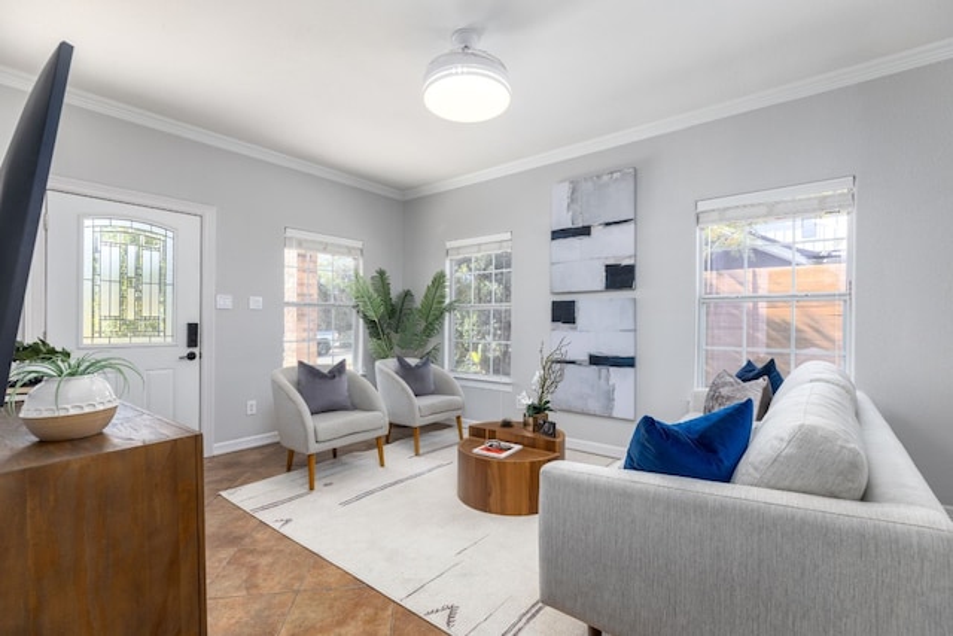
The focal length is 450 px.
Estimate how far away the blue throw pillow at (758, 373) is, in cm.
280.4
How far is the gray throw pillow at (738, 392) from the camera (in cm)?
254.0
